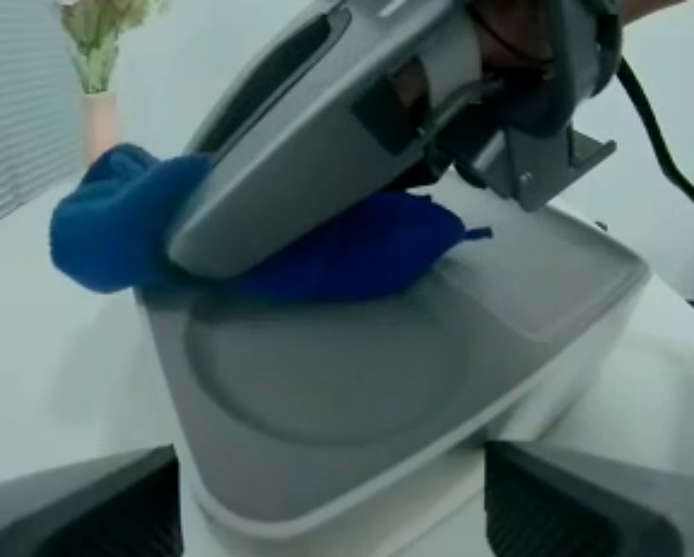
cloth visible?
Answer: yes
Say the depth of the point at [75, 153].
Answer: 31.1 inches
